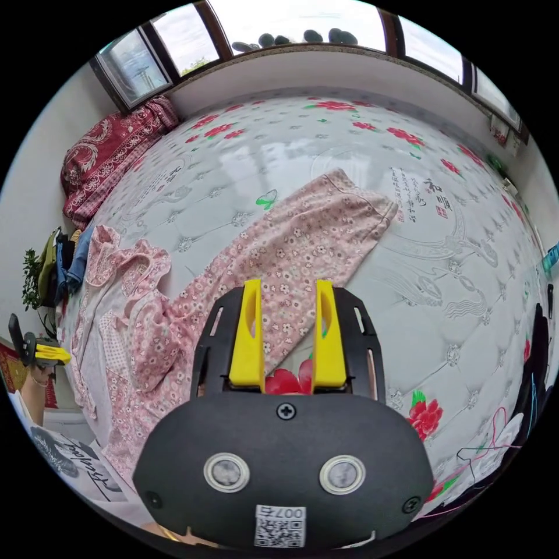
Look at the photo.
please estimate depth for point (212, 169)
Use centimeters.
30.7 centimeters
What's the distance to point (371, 280) from the camera position (centimeters)?
17.3 centimeters
Depth comparison between point (199, 206) and point (270, 271): which is farther?
point (199, 206)
depth of point (263, 263)
Use centimeters.
19.2 centimeters
Figure out whether point (294, 248) or point (205, 243) is nearer the camera.
point (294, 248)
What is the distance between point (371, 280) and point (199, 206), measured point to point (centimeters)?
31.1 centimeters
Checking: how far is point (270, 271) from point (263, 263) (centimeters)?
1.2 centimeters
How far is point (205, 243) located from point (212, 169) (centimeters)?
22.6 centimeters
